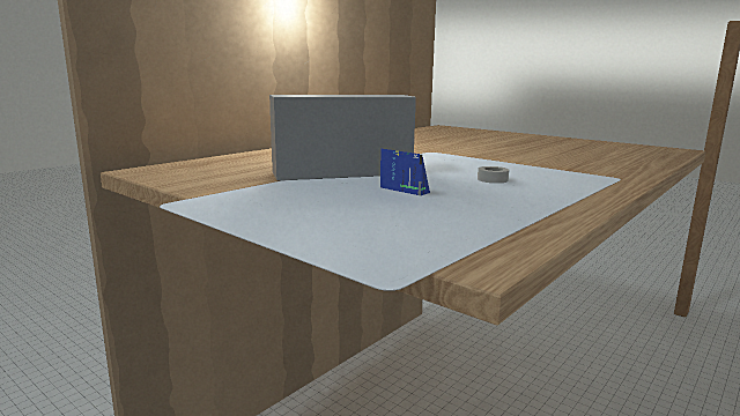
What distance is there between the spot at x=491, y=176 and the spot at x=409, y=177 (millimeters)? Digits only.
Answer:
165
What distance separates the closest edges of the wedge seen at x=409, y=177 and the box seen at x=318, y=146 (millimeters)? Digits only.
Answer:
69
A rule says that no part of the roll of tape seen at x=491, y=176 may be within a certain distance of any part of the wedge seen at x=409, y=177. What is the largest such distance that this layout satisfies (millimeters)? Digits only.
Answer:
129
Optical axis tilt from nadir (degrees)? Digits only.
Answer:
75
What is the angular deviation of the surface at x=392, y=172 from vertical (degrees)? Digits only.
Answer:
0
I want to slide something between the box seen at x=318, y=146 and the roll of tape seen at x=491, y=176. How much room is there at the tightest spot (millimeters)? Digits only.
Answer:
112
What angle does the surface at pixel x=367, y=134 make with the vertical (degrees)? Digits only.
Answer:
0
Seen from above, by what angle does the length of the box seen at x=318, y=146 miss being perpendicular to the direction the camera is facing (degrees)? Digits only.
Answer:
16
